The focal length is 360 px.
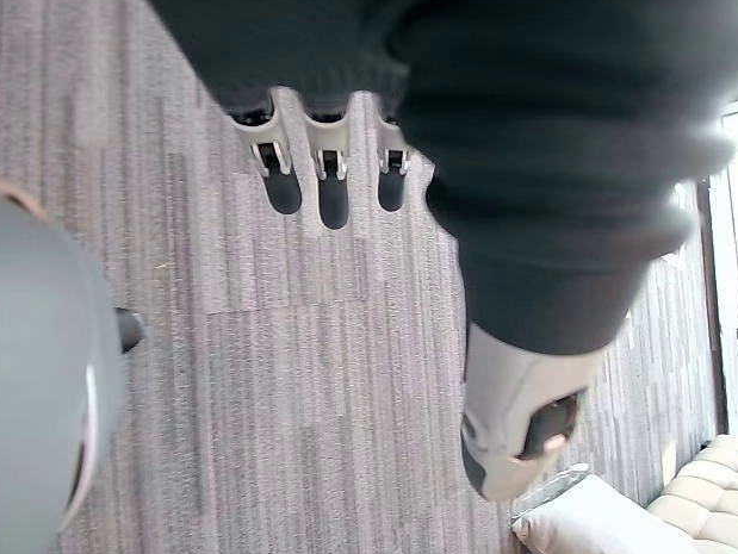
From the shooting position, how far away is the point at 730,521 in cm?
107.0

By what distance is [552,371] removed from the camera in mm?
85

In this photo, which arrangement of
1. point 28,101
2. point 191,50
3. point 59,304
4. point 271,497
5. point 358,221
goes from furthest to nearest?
point 358,221 > point 271,497 > point 28,101 > point 59,304 > point 191,50

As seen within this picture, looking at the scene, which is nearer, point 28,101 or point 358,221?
point 28,101

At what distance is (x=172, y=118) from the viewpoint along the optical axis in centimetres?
55.0

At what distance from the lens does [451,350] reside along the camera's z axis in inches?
32.92

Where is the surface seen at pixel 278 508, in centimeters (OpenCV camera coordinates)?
(-14.8, 37.7, 58.4)

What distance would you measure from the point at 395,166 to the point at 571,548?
1.051 meters

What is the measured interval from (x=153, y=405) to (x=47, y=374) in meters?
0.396

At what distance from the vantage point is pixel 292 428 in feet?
2.005

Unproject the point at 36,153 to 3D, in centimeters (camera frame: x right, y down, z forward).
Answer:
(-40.8, -15.2, 46.3)

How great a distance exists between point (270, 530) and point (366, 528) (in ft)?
0.654

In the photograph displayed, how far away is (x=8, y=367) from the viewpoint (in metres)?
0.148

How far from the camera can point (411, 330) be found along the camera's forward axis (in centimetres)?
77.8

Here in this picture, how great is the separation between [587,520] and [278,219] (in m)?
1.006

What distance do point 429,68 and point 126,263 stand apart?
1.845 feet

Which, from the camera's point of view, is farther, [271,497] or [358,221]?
[358,221]

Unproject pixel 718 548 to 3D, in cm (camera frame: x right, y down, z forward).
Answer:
(101.5, 79.0, 96.7)

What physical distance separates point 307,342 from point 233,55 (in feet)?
1.983

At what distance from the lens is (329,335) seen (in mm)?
668

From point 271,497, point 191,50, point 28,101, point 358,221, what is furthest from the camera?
point 358,221

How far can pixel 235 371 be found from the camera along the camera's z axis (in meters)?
0.565

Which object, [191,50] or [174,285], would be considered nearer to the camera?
[191,50]
